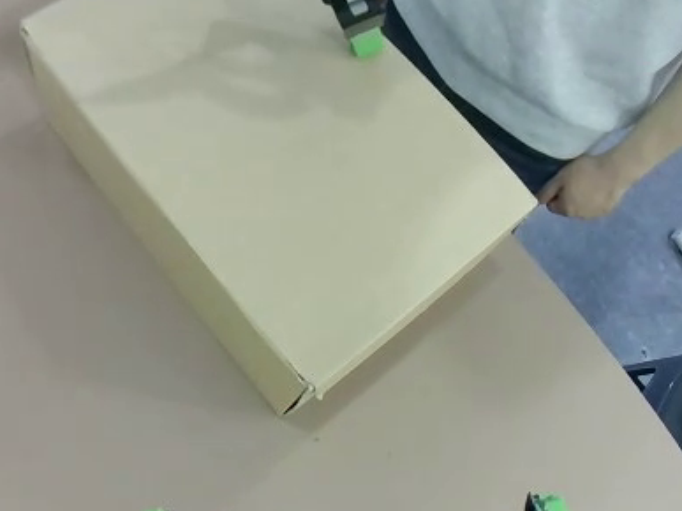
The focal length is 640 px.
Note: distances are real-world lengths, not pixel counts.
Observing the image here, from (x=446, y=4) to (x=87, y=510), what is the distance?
0.61 metres

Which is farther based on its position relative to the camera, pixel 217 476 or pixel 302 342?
pixel 217 476

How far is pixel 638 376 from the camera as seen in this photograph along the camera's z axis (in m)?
1.35

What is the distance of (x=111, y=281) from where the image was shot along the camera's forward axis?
47.1cm

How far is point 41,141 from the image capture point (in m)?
0.50

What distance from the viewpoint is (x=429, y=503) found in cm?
46.1

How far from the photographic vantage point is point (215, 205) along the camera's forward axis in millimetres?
383

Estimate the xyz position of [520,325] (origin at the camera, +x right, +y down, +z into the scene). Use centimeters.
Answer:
(15.6, 5.8, 53.6)

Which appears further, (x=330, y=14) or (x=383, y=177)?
(x=330, y=14)

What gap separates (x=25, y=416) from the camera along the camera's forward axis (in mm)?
418

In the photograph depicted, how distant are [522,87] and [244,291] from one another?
44.0 centimetres

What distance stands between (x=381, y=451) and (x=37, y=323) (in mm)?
282

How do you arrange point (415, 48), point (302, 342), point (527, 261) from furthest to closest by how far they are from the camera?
point (415, 48) → point (527, 261) → point (302, 342)

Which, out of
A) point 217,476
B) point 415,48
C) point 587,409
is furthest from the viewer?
point 415,48

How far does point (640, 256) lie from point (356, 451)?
5.004 ft

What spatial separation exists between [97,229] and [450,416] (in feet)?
1.05

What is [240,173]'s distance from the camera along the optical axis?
0.39 meters

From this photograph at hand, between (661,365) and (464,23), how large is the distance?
91.5 centimetres

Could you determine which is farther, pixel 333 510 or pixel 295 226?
pixel 333 510

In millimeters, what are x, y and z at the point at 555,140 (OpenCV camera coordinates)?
(253, -138, 715)

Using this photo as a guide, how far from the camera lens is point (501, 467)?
1.589ft

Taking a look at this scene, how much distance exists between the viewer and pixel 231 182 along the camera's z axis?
391 millimetres

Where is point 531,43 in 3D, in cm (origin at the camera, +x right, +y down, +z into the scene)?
(19.6, -22.0, 61.4)
